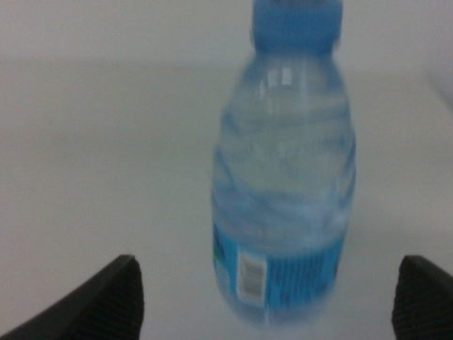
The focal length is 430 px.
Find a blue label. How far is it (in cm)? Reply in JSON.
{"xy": [276, 282], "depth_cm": 19.4}
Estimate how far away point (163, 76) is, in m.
0.512
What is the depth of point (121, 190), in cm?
32.0
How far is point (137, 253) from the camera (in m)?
0.266
